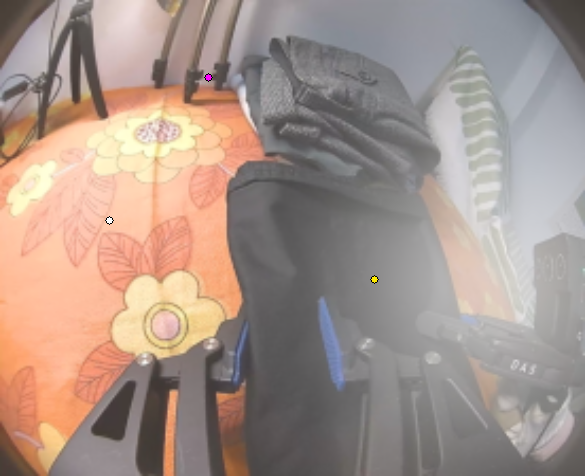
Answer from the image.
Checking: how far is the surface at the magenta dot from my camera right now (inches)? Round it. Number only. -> 12
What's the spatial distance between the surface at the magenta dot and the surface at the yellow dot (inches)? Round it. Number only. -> 16
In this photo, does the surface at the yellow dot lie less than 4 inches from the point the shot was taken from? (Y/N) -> N
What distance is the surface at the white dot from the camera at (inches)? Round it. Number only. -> 5
